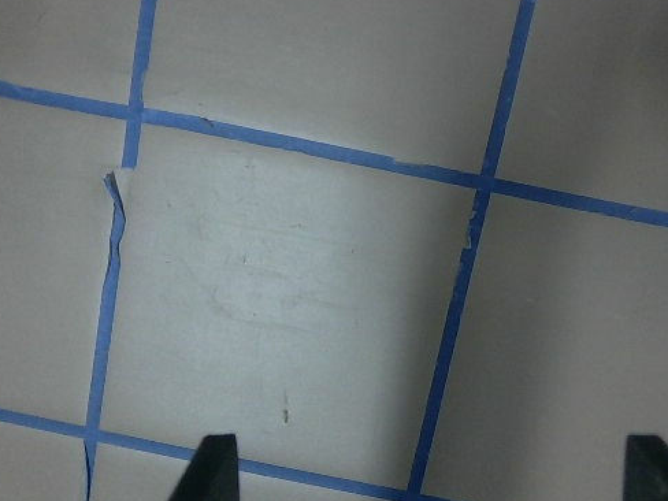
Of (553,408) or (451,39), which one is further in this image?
(553,408)

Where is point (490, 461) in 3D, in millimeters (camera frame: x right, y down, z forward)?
(115, 155, 465)

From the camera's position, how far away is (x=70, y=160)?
0.446m

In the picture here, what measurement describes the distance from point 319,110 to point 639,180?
8.67 inches

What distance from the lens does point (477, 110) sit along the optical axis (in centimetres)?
41.3

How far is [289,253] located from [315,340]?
6.5 centimetres

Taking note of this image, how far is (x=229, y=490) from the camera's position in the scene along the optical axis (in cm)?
14.3

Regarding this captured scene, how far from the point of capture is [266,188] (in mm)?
437

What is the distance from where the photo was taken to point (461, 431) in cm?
46.2

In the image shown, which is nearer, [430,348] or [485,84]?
[485,84]

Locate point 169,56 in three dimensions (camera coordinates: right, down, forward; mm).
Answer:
(-109, -129, 425)

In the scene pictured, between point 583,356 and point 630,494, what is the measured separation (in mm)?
321

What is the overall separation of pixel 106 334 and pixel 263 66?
222 millimetres

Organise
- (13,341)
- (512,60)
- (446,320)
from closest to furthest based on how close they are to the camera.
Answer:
(512,60) < (446,320) < (13,341)

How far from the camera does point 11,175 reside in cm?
45.2

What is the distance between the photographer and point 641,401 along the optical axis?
444 mm

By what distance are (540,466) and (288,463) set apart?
185 mm

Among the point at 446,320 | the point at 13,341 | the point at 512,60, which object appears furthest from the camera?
the point at 13,341

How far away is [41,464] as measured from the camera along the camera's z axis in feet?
1.634

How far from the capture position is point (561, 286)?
0.433 m

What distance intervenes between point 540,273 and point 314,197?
16.4 centimetres

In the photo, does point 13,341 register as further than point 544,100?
Yes

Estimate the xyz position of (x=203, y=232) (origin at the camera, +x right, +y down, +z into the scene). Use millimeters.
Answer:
(-90, -13, 448)
